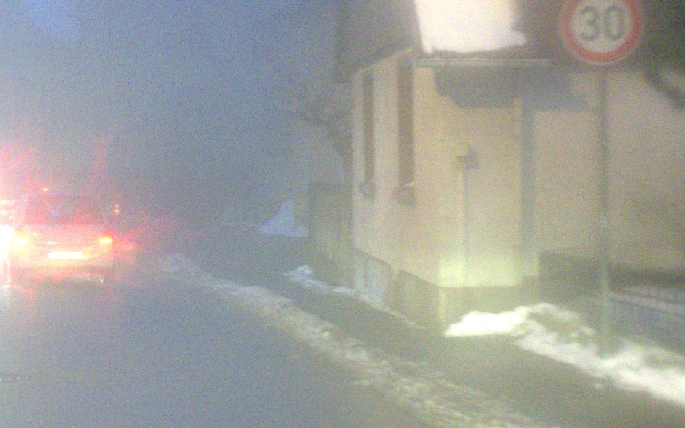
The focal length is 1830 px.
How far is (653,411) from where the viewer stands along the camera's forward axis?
1132cm

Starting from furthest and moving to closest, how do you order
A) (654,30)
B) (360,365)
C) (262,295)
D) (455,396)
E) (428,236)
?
(262,295), (428,236), (360,365), (654,30), (455,396)

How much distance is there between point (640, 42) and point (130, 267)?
48.4 feet

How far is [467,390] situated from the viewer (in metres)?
12.5

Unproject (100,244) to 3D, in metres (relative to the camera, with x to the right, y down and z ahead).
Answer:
(-3.54, 0.44, 26.65)

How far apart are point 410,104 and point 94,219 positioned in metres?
8.75

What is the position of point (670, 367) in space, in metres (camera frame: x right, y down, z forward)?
(2.25, 1.04, 12.60)

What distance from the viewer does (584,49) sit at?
1318 centimetres

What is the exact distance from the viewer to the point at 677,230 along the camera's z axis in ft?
54.7

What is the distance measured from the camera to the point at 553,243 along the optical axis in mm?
16543

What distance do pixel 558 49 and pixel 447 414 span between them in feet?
9.82

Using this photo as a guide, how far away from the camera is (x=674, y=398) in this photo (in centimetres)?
1191

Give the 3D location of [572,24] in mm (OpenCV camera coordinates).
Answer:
(1640, -1350, 13136)

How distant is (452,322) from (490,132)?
68.0 inches

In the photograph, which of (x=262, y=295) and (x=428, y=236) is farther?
(x=262, y=295)

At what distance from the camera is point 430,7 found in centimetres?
1651

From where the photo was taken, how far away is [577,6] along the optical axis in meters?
13.1

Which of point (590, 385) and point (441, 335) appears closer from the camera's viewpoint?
point (590, 385)

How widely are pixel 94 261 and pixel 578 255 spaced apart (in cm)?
1162

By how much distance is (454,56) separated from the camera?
53.1 ft

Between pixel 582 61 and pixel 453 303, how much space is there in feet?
12.7

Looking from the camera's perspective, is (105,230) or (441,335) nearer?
(441,335)

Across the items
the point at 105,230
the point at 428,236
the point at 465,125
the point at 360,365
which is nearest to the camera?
the point at 360,365
